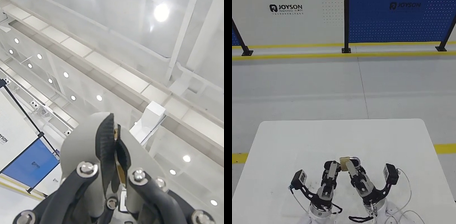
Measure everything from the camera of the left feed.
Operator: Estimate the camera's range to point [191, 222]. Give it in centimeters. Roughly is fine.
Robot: 7 centimeters
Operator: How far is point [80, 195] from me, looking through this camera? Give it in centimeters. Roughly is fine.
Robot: 9 centimeters
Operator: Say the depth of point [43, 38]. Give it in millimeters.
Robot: 6273 millimeters
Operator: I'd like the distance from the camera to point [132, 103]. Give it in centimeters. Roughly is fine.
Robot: 523 centimeters
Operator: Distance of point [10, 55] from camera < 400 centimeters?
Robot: no
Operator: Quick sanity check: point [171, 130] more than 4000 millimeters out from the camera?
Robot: yes
